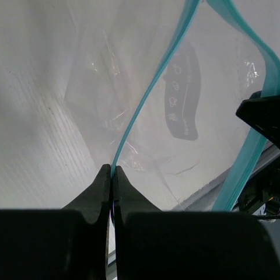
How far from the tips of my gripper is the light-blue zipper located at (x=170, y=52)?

199 mm.

